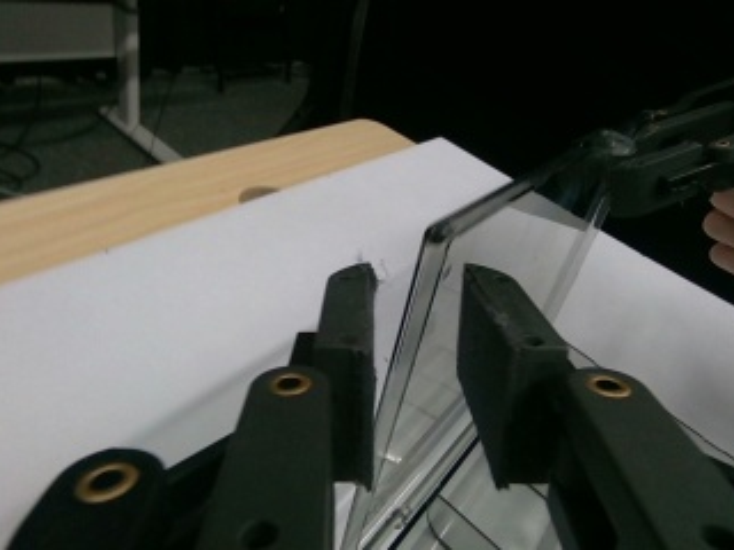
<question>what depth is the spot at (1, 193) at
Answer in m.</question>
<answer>1.317</answer>
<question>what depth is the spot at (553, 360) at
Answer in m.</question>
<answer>0.074</answer>
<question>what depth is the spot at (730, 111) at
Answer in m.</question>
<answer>0.236</answer>
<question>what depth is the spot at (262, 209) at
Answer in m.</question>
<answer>0.374</answer>
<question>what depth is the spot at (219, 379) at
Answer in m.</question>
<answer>0.252</answer>
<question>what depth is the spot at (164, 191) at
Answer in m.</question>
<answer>0.395</answer>
